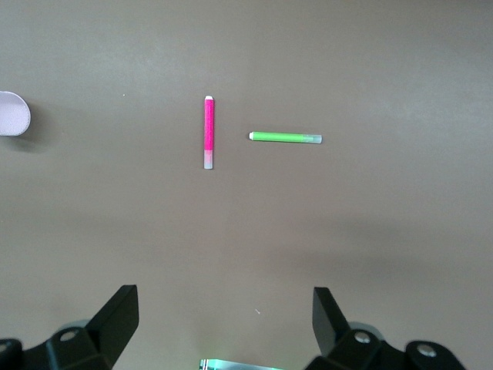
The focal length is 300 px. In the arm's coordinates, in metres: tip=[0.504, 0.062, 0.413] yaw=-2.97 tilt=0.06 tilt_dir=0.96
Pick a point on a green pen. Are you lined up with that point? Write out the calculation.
Green pen: at (256, 136)
Spot straight below the gripper: (249, 182)
Error right in the image ≈ 0.013 m
Error up in the image ≈ 0.088 m
Image right, in the arm's axes = (cos(yaw), sin(yaw)) = (cos(-2.97), sin(-2.97)) = (-0.985, -0.171)
Image up, in the arm's axes = (-sin(yaw), cos(yaw)) = (0.171, -0.985)
Move = error right × image right + error up × image up = 0.013 × (-0.985, -0.171) + 0.088 × (0.171, -0.985) = (0.002, -0.089) m
Target = tip + move = (0.504, 0.062) + (0.002, -0.089) = (0.506, -0.027) m
Distance to move = √(0.002² + (-0.089)²) = 0.089 m
Lined up (within 0.02 m)? 0.089 ≥ 0.02, so no
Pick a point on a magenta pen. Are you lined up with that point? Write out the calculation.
Magenta pen: at (209, 100)
Spot straight below the gripper: (249, 182)
Error right in the image ≈ -0.070 m
Error up in the image ≈ 0.155 m
Image right, in the arm's axes = (cos(yaw), sin(yaw)) = (cos(-2.97), sin(-2.97)) = (-0.985, -0.171)
Image up, in the arm's axes = (-sin(yaw), cos(yaw)) = (0.171, -0.985)
Move = error right × image right + error up × image up = -0.070 × (-0.985, -0.171) + 0.155 × (0.171, -0.985) = (0.095, -0.141) m
Target = tip + move = (0.504, 0.062) + (0.095, -0.141) = (0.599, -0.079) m
Distance to move = √(0.095² + (-0.141)²) = 0.170 m
Lined up (within 0.02 m)? 0.170 ≥ 0.02, so no
